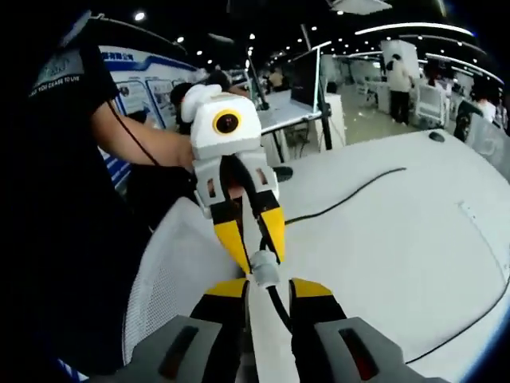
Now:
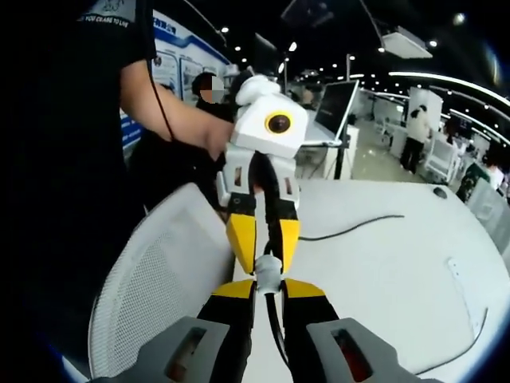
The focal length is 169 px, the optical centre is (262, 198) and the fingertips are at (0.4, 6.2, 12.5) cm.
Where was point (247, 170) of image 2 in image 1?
[218, 178]
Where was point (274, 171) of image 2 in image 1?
[245, 167]
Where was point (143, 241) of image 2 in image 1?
[152, 265]
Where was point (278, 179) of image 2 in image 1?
[251, 174]
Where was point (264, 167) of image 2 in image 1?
[235, 167]
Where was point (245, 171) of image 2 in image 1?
[217, 180]
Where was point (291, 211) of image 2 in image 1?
[270, 201]
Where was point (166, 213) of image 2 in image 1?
[167, 233]
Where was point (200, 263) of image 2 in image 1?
[212, 270]
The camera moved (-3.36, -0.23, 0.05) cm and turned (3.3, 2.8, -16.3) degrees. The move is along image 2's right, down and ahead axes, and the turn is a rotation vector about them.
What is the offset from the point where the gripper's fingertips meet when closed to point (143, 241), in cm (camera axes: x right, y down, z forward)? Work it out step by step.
Match in image 1: (152, 265)
Lens distortion: too large to triangulate
Estimated depth ≈ 20.0 cm
Right of the camera ≈ -17.7 cm
Down from the camera ≈ 6.4 cm
Offset = (right, down, depth) - fingertips = (-17.7, 6.4, 20.0) - (0.4, 6.2, 12.5) = (-18.1, 0.2, 7.5) cm
Would closing now pinch that exact spot? no
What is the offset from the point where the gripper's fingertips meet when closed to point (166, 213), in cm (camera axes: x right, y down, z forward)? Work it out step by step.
Match in image 1: (167, 233)
Lens distortion: too large to triangulate
Estimated depth ≈ 25.2 cm
Right of the camera ≈ -16.4 cm
Down from the camera ≈ 2.6 cm
Offset = (right, down, depth) - fingertips = (-16.4, 2.6, 25.2) - (0.4, 6.2, 12.5) = (-16.8, -3.6, 12.7) cm
Would closing now pinch that exact spot? no
